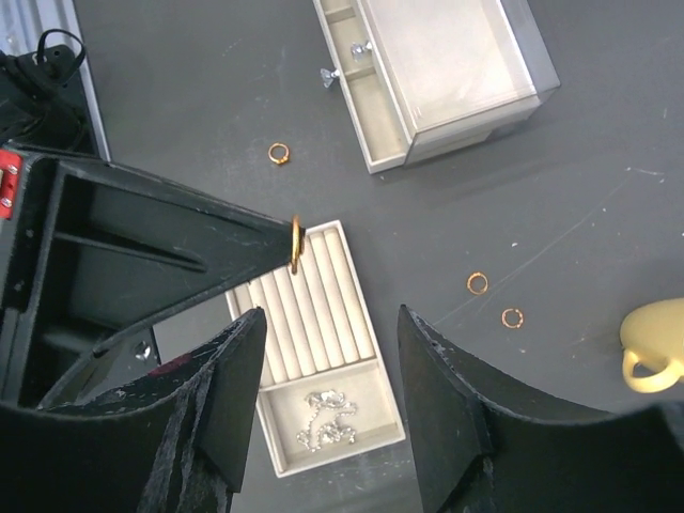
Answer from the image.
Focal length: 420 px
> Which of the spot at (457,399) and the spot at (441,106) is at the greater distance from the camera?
the spot at (441,106)
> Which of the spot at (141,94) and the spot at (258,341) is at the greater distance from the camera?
the spot at (141,94)
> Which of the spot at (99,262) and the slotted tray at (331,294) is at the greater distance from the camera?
the slotted tray at (331,294)
